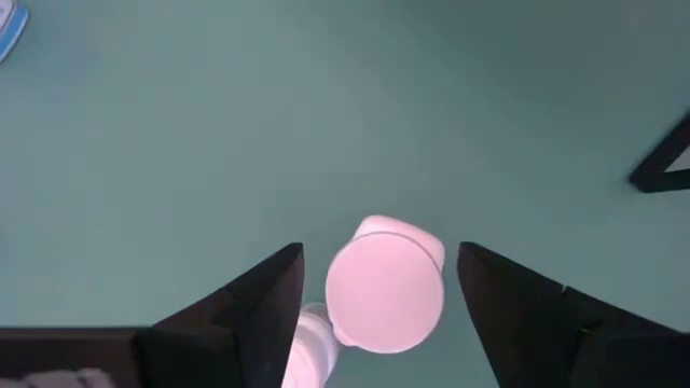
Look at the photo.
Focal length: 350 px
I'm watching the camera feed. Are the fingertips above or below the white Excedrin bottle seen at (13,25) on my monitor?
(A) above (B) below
(B) below
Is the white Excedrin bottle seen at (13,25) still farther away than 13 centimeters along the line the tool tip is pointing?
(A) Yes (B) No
(A) Yes
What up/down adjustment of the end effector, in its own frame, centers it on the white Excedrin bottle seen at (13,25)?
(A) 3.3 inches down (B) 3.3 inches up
(B) 3.3 inches up
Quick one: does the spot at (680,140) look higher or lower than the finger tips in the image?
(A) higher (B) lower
(A) higher
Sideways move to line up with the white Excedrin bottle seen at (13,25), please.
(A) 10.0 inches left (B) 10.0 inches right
(A) 10.0 inches left
